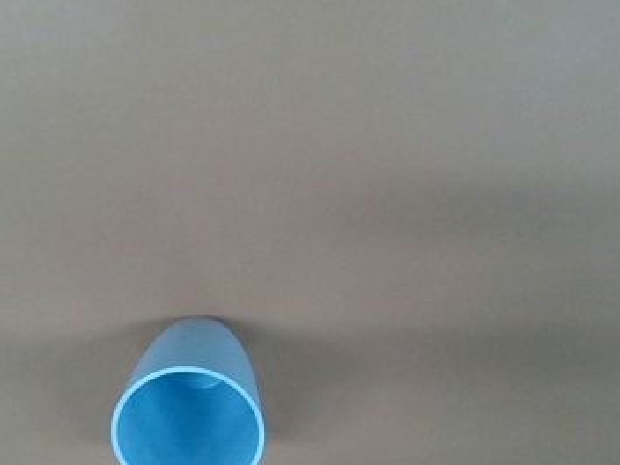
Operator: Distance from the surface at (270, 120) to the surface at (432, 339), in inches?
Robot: 6.8in.
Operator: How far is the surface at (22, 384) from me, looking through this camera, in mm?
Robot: 422mm.
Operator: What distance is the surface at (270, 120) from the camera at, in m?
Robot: 0.398m.
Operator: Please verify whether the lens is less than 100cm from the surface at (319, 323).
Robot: Yes.
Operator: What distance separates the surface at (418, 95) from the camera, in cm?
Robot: 40.4cm.
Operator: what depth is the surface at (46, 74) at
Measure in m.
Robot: 0.378m.
